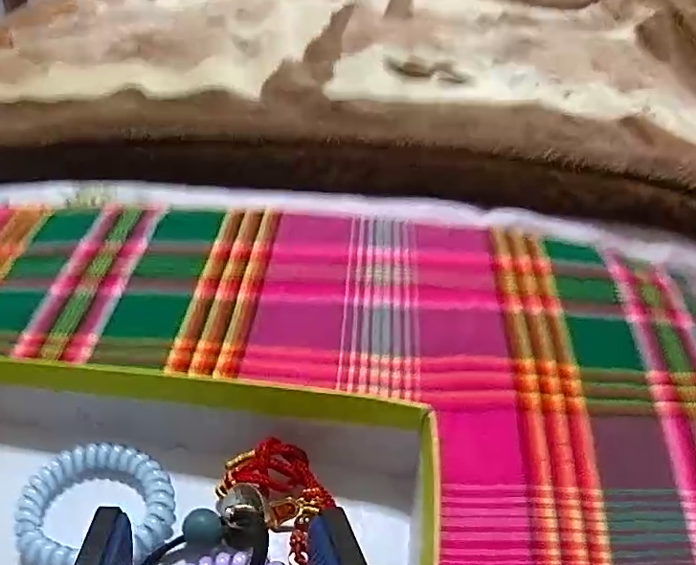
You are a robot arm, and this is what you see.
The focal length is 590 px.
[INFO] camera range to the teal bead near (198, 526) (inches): 6.3
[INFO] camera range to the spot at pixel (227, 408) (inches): 7.2
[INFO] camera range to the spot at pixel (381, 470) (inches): 7.2
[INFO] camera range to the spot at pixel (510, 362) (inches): 9.2
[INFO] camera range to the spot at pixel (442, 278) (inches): 11.0
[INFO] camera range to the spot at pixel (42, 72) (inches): 28.3
